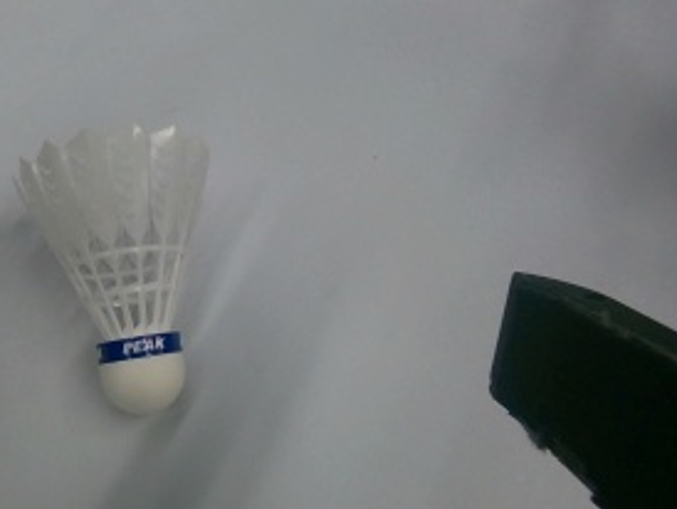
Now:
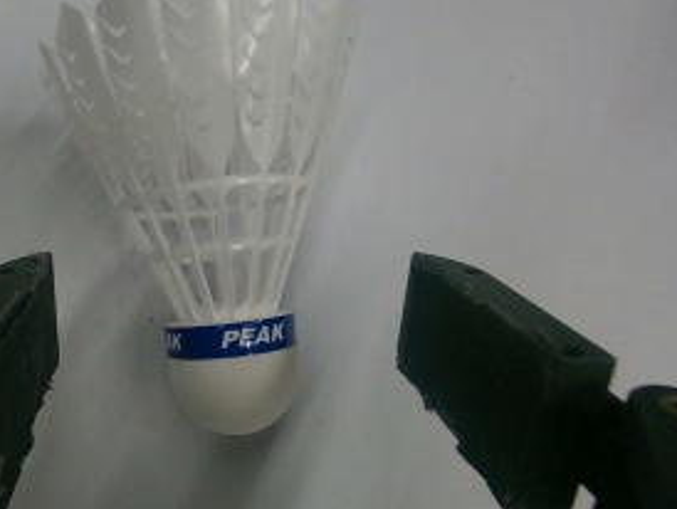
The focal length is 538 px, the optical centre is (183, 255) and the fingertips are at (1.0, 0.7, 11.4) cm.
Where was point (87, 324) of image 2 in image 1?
[53, 349]
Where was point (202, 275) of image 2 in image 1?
[111, 309]
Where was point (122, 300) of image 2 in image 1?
[79, 332]
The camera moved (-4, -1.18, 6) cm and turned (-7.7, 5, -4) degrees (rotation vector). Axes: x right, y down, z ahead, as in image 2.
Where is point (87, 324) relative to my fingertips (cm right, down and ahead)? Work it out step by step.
In image 1: (53, 349)
Lens distortion: small
Without the rotation = (53, 349) rotated by (7.7, -5, 4) degrees = (0, 266)
Disparity in x = 0 − 87 = -87 px
Pixels from centre = 0 − 183 = -183 px
Depth = (focal length × move right − pixels from centre × move ahead) ÷ disparity = (538 × (-4) − (-183) × 6) ÷ (-87) = (-2152 − (-1098)) ÷ (-87) = -1054 ÷ (-87) = 12.1 cm
Right of the camera = (x − centre x) × depth ÷ focal length = (87 − 183) × 12.1 ÷ 538 = -2.2 cm
Down from the camera = (y − centre y) × depth ÷ focal length = (324 − 255) × 12.1 ÷ 538 = 1.6 cm
From the fingertips = (right, down, depth) − fingertips = (-2.2, 1.6, 12.1) − (1.0, 0.7, 11.4) = (-3.2, 0.9, 0.7) cm
Between the fingers? maybe
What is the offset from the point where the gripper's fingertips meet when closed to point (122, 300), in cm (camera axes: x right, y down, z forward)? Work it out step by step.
In image 1: (79, 332)
Lens distortion: small
Without the rotation = (79, 332) rotated by (7.7, -5, 4) degrees = (28, 251)
Disparity in x = 28 − 122 = -94 px
Pixels from centre = 28 − 183 = -155 px
Depth = (focal length × move right − pixels from centre × move ahead) ÷ disparity = (538 × (-4) − (-155) × 6) ÷ (-94) = (-2152 − (-930)) ÷ (-94) = -1222 ÷ (-94) = 13.0 cm
Right of the camera = (x − centre x) × depth ÷ focal length = (122 − 183) × 13.0 ÷ 538 = -1.5 cm
Down from the camera = (y − centre y) × depth ÷ focal length = (300 − 255) × 13.0 ÷ 538 = 1.1 cm
From the fingertips = (right, down, depth) − fingertips = (-1.5, 1.1, 13.0) − (1.0, 0.7, 11.4) = (-2.5, 0.4, 1.6) cm
Between the fingers? maybe
